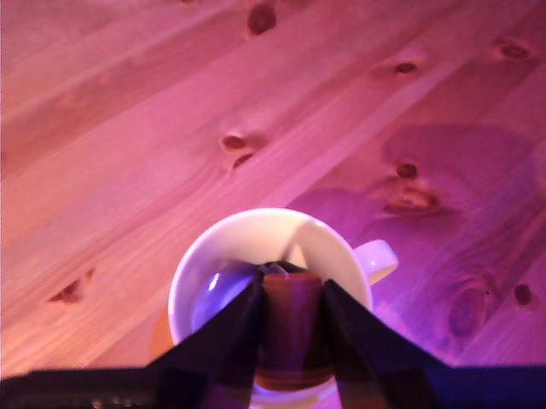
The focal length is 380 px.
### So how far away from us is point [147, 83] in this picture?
30.9cm

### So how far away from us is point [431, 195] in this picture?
27.5cm

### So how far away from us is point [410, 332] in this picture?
23.0cm

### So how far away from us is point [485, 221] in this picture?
26.8cm

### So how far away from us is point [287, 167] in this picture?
27.9cm

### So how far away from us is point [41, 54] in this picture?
31.6cm

